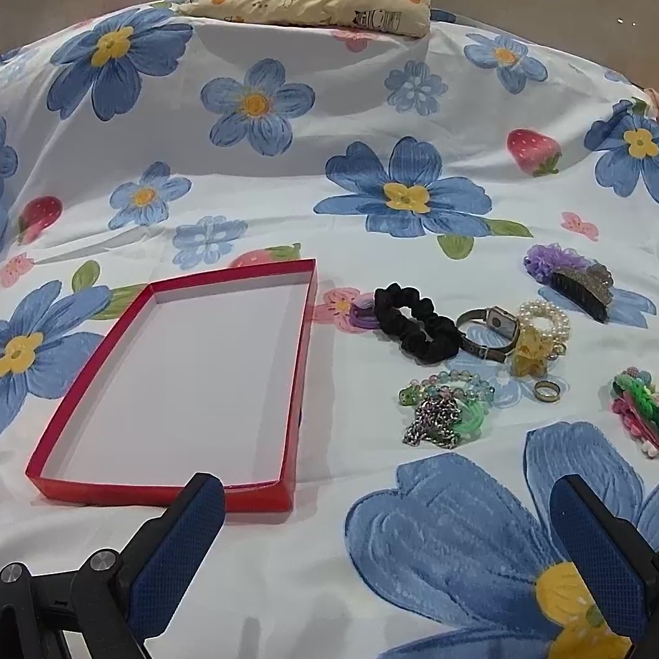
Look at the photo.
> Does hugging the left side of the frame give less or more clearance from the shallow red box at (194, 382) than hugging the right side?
Less.
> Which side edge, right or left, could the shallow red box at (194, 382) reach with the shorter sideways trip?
Left.
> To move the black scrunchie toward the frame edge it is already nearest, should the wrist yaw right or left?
Left.
